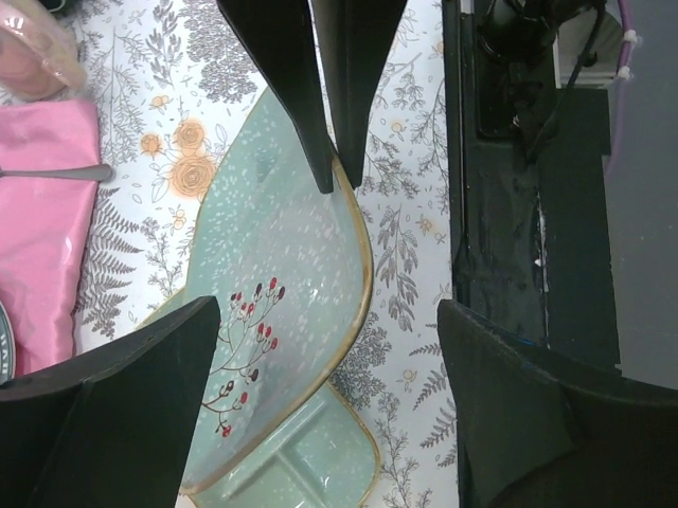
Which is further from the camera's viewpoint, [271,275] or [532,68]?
[532,68]

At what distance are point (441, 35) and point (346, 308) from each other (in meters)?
0.362

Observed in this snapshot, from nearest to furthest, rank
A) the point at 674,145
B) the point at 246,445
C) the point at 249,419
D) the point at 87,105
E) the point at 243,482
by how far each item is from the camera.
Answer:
the point at 246,445
the point at 249,419
the point at 243,482
the point at 674,145
the point at 87,105

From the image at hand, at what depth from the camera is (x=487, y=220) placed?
360 mm

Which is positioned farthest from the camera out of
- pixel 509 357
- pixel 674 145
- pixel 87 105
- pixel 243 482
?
pixel 87 105

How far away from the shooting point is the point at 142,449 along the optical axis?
9.2 centimetres

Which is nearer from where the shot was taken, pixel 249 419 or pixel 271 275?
pixel 249 419

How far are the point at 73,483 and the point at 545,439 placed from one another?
84 mm

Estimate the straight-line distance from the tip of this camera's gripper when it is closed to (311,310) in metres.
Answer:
0.010

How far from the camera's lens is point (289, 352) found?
0.159 meters

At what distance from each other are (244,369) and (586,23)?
437 millimetres

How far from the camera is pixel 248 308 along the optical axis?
0.206m

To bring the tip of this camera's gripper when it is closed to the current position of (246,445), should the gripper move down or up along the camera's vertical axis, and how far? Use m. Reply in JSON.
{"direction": "down", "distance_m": 0.043}

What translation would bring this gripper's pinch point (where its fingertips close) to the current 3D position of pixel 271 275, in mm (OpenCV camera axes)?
(-27, -9, 50)

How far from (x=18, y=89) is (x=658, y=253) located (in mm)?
602

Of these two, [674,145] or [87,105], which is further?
[87,105]

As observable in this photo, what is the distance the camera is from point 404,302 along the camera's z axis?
352 mm

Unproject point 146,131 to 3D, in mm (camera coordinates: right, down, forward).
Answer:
(-178, -122, 400)

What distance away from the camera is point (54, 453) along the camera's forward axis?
0.209 ft

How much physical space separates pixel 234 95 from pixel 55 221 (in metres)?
0.204

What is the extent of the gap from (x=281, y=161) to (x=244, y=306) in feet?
0.266

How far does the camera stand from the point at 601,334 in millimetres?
335

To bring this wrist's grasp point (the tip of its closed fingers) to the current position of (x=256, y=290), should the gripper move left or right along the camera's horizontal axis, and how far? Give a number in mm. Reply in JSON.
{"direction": "left", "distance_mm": 35}

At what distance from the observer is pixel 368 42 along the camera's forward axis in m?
0.104

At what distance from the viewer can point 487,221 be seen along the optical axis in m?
0.360

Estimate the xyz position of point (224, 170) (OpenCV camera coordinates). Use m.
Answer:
(-0.069, -0.057, 0.271)

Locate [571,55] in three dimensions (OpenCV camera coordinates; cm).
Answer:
(22.3, -18.8, 38.0)
